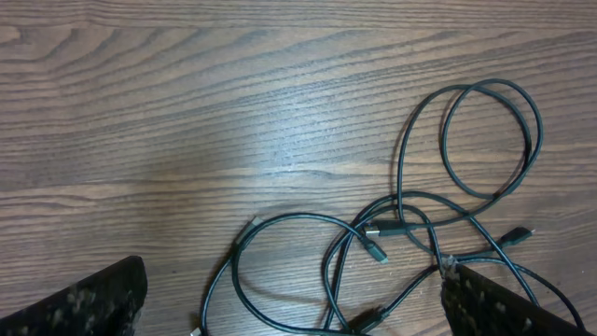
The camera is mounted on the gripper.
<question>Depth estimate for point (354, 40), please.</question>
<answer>11.1 inches</answer>
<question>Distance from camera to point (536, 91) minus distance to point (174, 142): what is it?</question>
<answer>2.5 inches</answer>
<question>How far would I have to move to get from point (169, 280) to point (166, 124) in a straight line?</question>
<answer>5.1 inches</answer>
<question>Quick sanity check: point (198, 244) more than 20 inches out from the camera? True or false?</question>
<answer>false</answer>
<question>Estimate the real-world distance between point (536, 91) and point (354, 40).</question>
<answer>8.1 inches</answer>
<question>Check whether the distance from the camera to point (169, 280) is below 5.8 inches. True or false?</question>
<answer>false</answer>
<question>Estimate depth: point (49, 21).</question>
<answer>9.3 inches</answer>
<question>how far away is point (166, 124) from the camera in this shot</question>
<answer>9.9 inches</answer>
